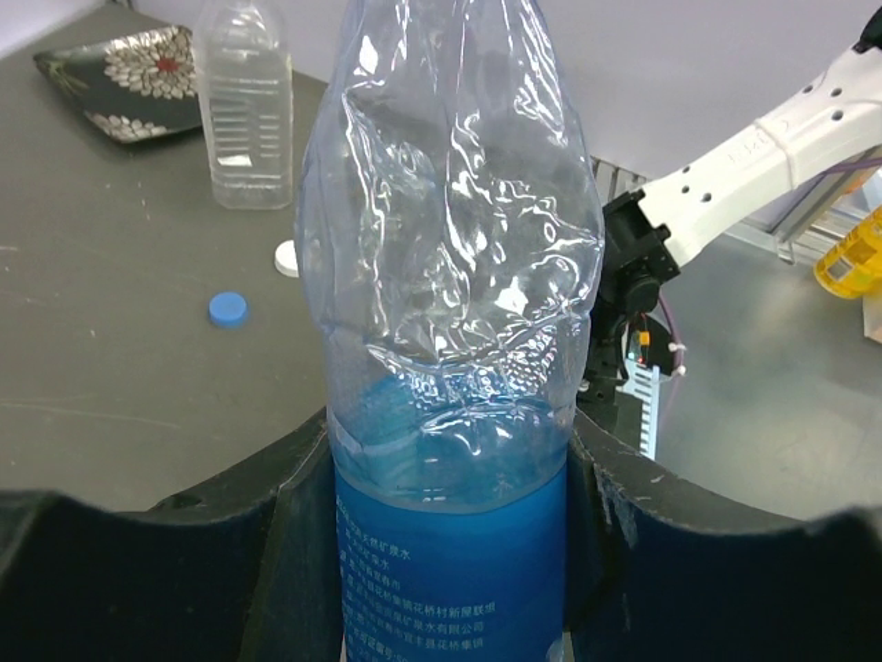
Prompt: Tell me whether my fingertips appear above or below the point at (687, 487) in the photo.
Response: above

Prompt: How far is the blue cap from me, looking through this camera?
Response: 49.1 cm

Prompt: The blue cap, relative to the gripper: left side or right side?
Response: left

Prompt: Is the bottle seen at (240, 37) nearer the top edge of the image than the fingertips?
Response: yes

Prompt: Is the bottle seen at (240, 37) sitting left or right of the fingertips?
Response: left

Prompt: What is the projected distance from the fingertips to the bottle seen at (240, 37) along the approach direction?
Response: 38.5 cm

